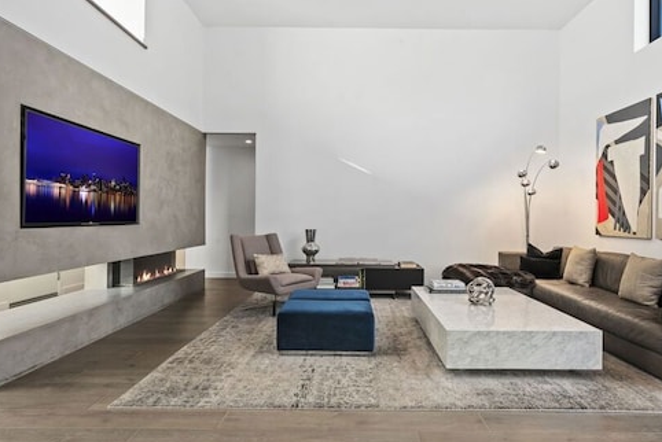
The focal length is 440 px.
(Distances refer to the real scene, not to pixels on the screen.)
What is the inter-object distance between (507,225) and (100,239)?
5.33 metres

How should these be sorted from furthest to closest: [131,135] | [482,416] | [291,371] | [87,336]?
[131,135]
[87,336]
[291,371]
[482,416]

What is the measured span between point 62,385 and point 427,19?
6.04 m

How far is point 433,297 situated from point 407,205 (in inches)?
107

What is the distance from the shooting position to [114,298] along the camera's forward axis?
436cm

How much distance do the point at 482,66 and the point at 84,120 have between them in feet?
17.7

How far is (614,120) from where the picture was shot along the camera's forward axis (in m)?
5.08

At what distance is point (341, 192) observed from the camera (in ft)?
22.2

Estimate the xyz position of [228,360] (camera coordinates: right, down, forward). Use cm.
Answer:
(-75, 103, 339)

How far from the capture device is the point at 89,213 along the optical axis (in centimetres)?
404

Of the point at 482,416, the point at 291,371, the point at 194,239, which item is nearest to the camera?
the point at 482,416

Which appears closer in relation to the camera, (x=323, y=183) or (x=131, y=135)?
(x=131, y=135)

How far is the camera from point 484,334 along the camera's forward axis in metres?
2.94

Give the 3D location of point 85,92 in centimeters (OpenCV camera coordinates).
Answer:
(-210, -111, 391)

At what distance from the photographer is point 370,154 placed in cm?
673

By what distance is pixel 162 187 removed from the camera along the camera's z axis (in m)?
5.46

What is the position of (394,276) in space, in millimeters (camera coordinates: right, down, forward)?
(867, 744, 5959)

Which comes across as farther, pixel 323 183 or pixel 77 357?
pixel 323 183

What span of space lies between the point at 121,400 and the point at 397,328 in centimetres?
242

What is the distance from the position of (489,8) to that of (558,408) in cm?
532

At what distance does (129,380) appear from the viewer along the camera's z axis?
3007 millimetres

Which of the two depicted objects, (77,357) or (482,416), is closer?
(482,416)

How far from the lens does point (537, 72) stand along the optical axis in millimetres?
6546
